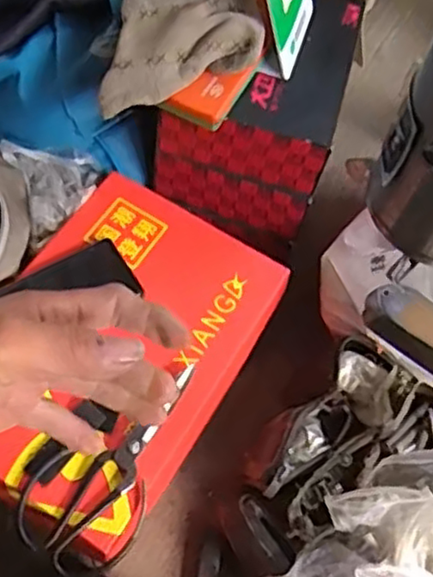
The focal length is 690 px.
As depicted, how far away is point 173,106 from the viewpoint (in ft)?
1.976

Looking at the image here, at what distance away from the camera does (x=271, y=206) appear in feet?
2.315

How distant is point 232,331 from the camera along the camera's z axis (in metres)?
0.654

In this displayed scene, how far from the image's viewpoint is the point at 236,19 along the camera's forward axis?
0.598 metres

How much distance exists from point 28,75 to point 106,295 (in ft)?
1.217

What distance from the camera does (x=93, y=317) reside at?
34.8 cm

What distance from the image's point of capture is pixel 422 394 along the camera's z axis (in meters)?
0.662

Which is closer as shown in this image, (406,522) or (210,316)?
(406,522)

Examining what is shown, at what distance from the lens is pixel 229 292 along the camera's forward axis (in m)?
0.665

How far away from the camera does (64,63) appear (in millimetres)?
643

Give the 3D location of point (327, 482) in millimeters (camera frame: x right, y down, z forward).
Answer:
(98, 171, 624)

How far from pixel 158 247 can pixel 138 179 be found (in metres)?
0.090

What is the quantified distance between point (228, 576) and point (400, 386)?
0.791ft

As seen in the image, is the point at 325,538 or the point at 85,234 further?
the point at 85,234

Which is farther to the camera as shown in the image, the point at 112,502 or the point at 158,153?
the point at 158,153

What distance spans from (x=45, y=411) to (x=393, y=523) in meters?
0.348

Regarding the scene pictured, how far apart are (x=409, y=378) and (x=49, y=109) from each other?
42.5 centimetres

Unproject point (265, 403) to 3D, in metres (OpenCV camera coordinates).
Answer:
(0.051, 0.119, 0.728)

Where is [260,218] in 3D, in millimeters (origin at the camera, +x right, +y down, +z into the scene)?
(46, -74, 723)

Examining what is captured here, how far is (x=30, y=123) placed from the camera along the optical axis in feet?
2.194

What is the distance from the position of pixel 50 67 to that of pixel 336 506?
0.472 metres
